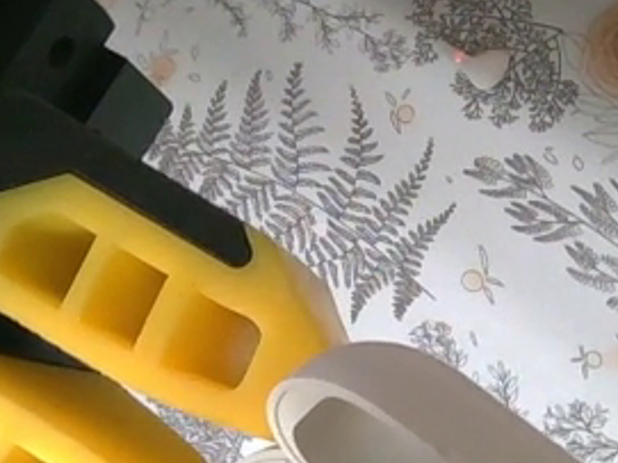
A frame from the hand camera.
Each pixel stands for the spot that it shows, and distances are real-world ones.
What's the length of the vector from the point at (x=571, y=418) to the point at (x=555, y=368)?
about 1.8cm
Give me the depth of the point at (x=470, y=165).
about 34.4cm
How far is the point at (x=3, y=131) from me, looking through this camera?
about 11.5cm
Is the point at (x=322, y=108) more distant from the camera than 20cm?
yes
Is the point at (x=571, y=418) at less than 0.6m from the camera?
yes
